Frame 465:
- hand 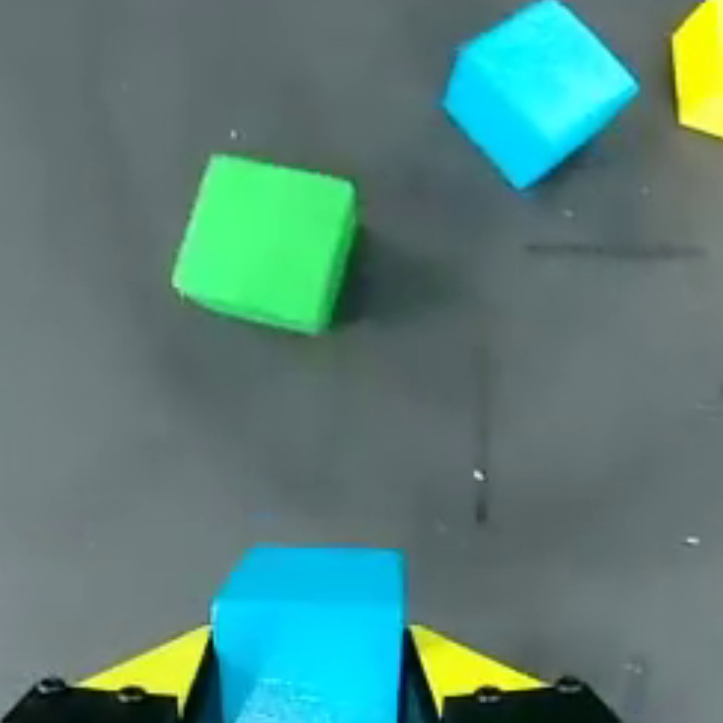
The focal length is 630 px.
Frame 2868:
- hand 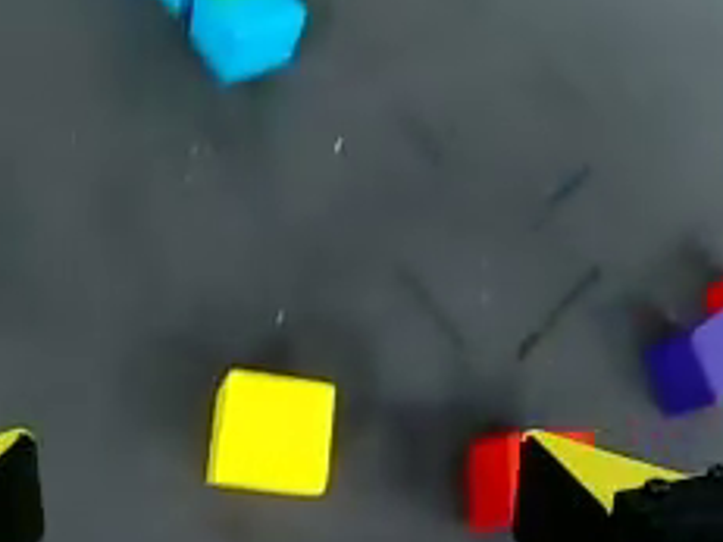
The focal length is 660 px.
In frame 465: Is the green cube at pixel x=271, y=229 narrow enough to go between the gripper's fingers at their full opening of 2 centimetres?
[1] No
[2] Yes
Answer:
1
